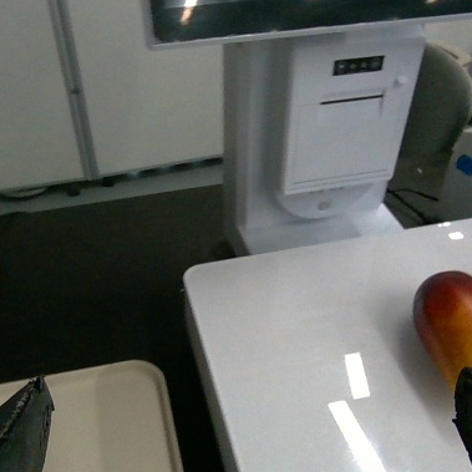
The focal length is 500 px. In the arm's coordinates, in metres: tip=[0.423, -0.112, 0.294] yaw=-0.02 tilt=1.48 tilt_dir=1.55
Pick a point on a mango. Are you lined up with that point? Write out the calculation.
Mango: pixel (468, 326)
Spot straight below the gripper: below the picture
Offset right in the picture ≈ 0.173 m
Offset up in the picture ≈ 0.192 m
Picture right, in the arm's axes = (cos(yaw), sin(yaw)) = (cos(-0.02), sin(-0.02)) = (1.000, -0.020)
Picture up, in the arm's axes = (-sin(yaw), cos(yaw)) = (0.020, 1.000)
Move = offset right × picture right + offset up × picture up = 0.173 × (1.000, -0.020) + 0.192 × (0.020, 1.000) = (0.177, 0.189) m
Target = tip + move = (0.423, -0.112) + (0.177, 0.189) = (0.600, 0.077) m
Length of the move = √(0.177² + 0.189²) = 0.259 m
Lined up (within 0.02 m)? 0.259 ≥ 0.02, so no
